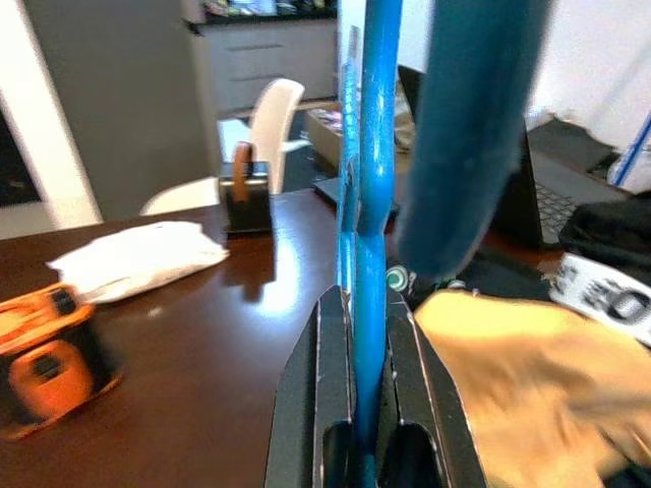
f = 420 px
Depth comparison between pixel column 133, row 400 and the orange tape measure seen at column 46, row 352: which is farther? pixel column 133, row 400
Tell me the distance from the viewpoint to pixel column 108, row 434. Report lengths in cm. 29.9
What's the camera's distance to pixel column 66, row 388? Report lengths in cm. 30.1
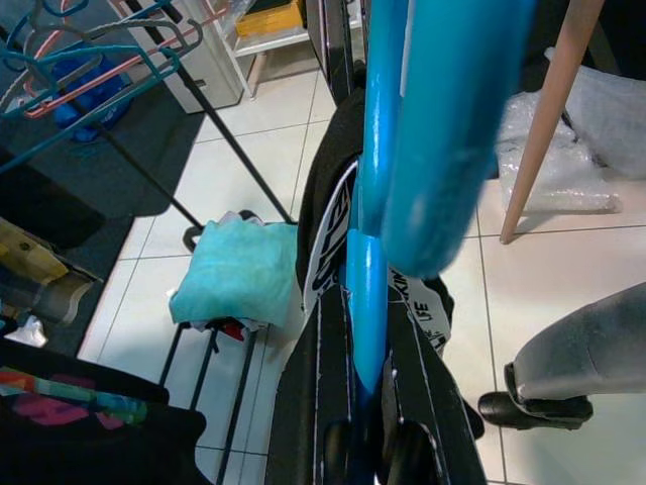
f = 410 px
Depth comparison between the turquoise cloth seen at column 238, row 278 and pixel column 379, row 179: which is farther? turquoise cloth seen at column 238, row 278
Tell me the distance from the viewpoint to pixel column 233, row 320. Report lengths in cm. 92.8
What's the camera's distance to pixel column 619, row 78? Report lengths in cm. 86.9
